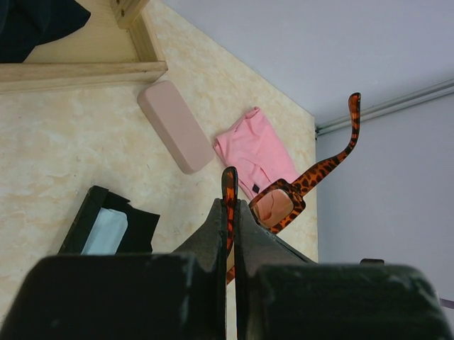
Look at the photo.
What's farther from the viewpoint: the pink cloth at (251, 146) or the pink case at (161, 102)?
The pink cloth is further away.
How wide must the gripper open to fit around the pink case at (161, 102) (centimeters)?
7.2 centimeters or so.
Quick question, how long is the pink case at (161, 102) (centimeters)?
I'd say 16.1 centimeters.
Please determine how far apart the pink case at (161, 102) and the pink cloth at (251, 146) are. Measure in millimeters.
My estimate is 233 millimeters.
